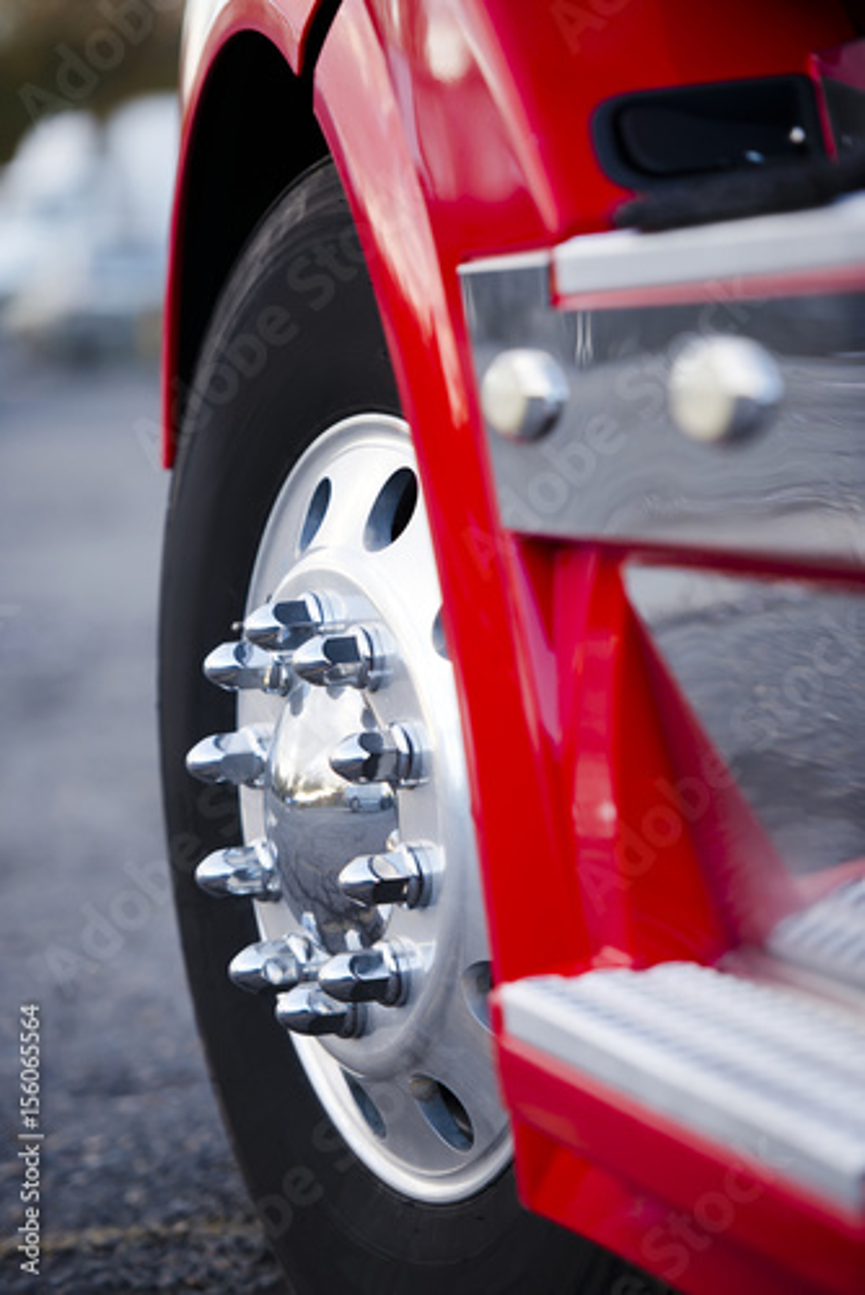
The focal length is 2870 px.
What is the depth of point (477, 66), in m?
1.75
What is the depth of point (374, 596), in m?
2.01
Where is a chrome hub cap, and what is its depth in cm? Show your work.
Pixel: (361, 819)
Edge pixels: (322, 439), (407, 1192)
Span in pixels = sqrt((407 - 322)^2 + (1192 - 439)^2) = 758 px
Actual span ≈ 53.7 cm
Depth = focal length * actual span / span in pixels = 2870 * 53.7 / 758 = 203.3 cm
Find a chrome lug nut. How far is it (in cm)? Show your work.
Pixel: (291, 620)
Edge pixels: (244, 633), (340, 609)
Span in pixels = sqrt((340 - 244)^2 + (633 - 609)^2) = 99 px
Actual span ≈ 7.2 cm
Depth = focal length * actual span / span in pixels = 2870 * 7.2 / 99 = 208.7 cm
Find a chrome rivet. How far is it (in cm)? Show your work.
Pixel: (723, 389)
Edge pixels: (669, 402), (780, 374)
Span in pixels = sqrt((780 - 669)^2 + (402 - 374)^2) = 114 px
Actual span ≈ 6.2 cm
Depth = focal length * actual span / span in pixels = 2870 * 6.2 / 114 = 156.1 cm
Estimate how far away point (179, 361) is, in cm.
246.7
